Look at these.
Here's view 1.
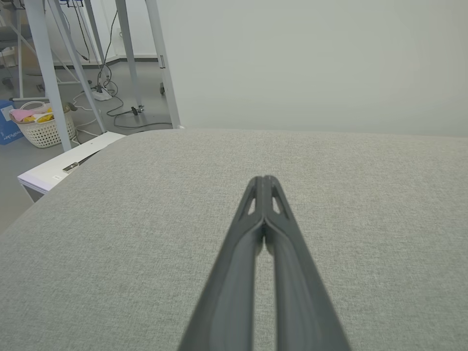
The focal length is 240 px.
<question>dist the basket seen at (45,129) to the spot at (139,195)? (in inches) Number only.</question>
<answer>49.9</answer>
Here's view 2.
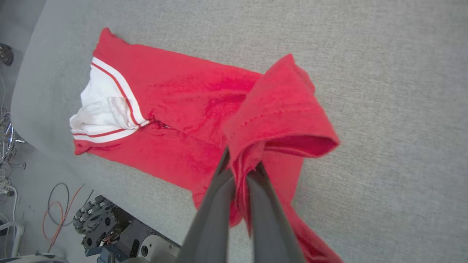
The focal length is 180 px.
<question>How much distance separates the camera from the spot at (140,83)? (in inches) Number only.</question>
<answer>9.0</answer>
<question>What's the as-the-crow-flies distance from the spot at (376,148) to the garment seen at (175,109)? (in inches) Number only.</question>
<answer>8.0</answer>
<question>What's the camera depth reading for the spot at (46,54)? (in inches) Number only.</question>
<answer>14.6</answer>
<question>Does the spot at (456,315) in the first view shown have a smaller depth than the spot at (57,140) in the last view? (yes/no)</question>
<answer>yes</answer>
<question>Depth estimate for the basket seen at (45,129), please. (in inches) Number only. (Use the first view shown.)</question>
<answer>49.2</answer>
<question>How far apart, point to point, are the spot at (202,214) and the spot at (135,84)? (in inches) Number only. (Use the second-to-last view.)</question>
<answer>61.5</answer>
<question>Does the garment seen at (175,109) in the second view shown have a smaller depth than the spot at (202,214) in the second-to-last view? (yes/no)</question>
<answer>yes</answer>
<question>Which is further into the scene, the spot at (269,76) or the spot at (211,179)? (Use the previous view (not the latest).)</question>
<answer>spot at (269,76)</answer>
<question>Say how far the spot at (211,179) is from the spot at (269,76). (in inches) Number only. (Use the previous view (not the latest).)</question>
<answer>16.6</answer>
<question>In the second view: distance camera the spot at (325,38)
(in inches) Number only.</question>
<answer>6.9</answer>
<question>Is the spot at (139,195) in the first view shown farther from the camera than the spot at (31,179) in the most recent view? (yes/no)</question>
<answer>no</answer>
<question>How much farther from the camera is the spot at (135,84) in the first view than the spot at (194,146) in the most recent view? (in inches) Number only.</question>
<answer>53.9</answer>
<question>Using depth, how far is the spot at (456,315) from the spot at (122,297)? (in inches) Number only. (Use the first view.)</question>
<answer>11.2</answer>
